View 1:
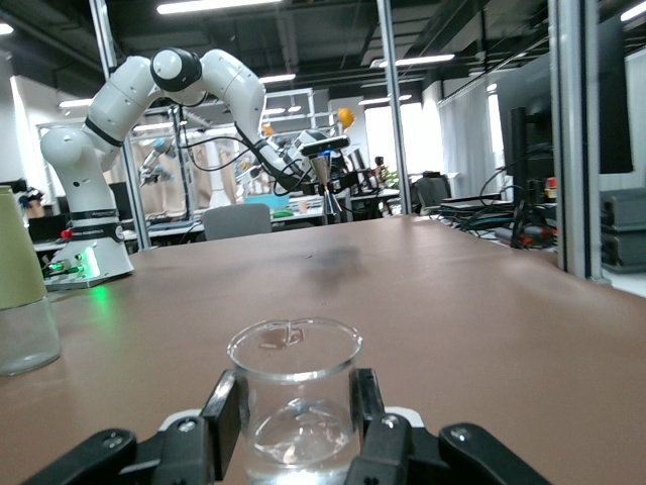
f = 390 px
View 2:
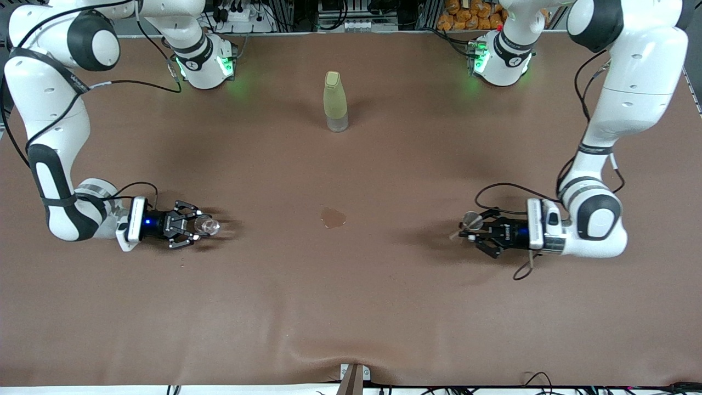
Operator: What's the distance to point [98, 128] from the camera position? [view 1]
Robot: approx. 95.5 centimeters
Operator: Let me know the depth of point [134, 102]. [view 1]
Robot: approx. 94.4 centimeters
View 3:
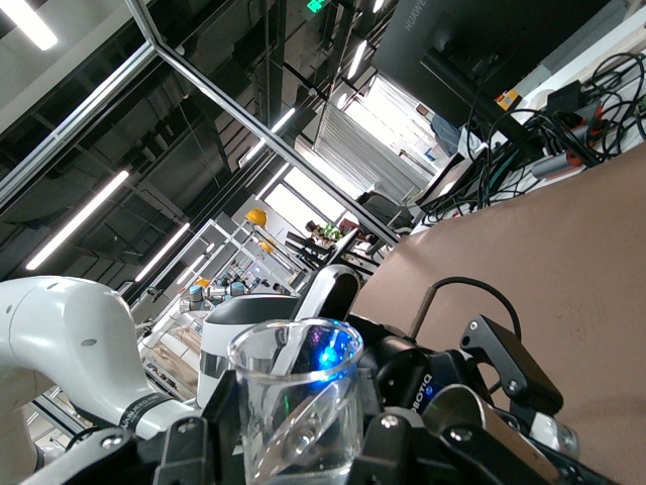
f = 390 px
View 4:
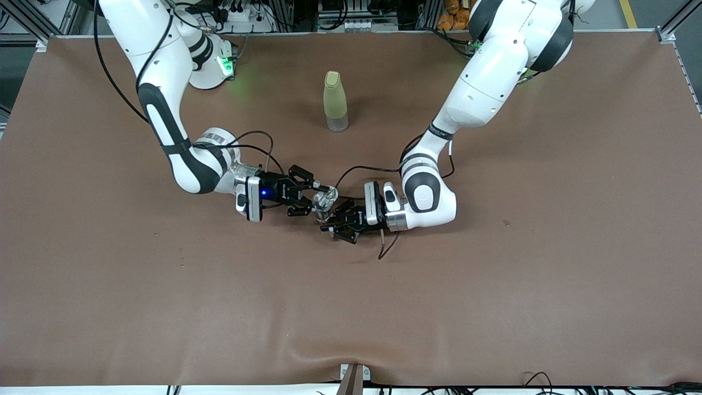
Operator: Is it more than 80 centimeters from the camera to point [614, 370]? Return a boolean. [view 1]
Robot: false
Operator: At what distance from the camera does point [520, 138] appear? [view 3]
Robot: approx. 83.8 centimeters
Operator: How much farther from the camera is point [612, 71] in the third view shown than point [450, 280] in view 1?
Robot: 10.7 centimeters
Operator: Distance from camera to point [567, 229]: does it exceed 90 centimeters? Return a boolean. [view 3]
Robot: false
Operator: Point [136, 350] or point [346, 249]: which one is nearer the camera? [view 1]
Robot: point [136, 350]
